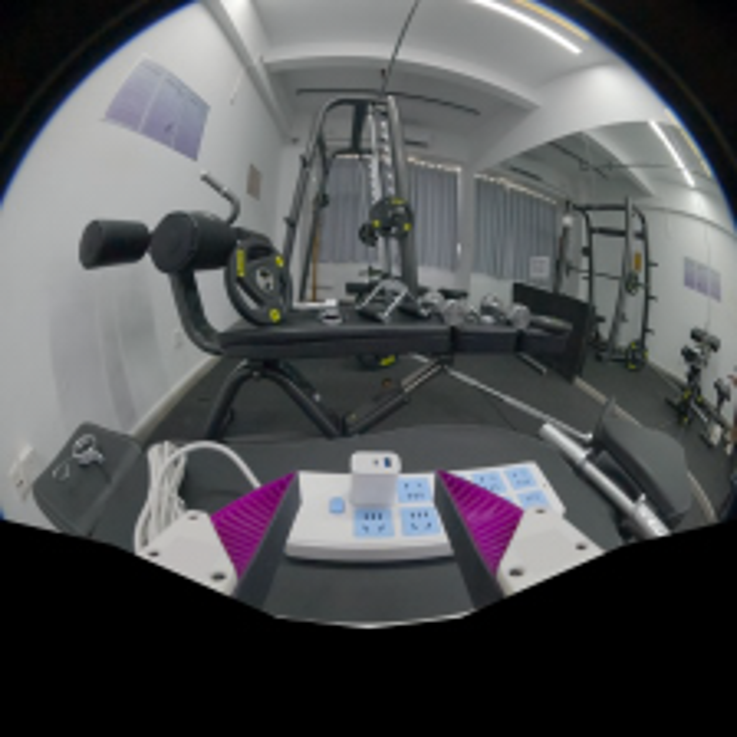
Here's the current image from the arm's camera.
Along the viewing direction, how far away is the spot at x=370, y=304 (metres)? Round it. about 0.92 m
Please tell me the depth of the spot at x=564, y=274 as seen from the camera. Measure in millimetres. about 3638 mm
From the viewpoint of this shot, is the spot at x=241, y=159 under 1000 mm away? no
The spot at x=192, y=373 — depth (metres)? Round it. about 1.59 m
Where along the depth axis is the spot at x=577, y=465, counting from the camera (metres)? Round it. about 0.40 m
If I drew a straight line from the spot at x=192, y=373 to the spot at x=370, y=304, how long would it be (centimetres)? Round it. about 134 cm
